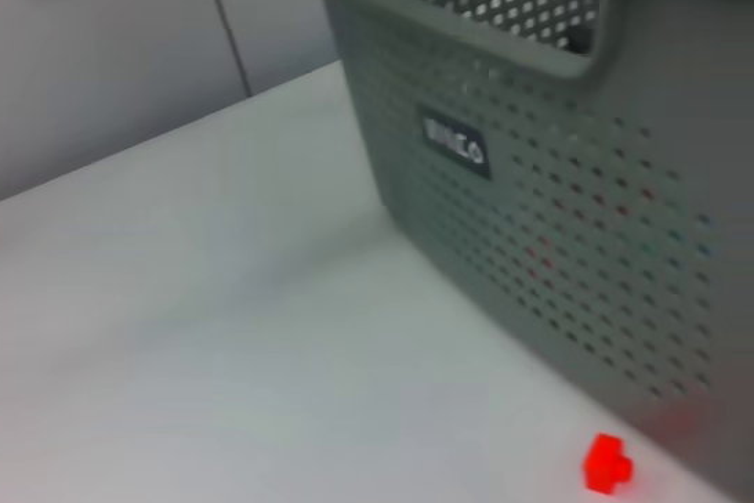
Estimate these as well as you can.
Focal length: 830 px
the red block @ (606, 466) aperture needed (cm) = 1.8
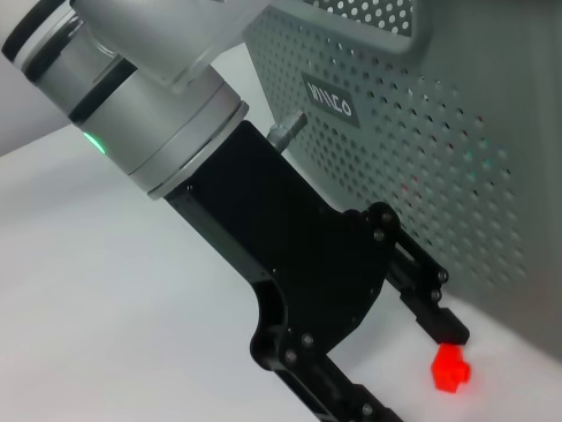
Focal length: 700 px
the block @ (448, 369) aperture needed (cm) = 1.7
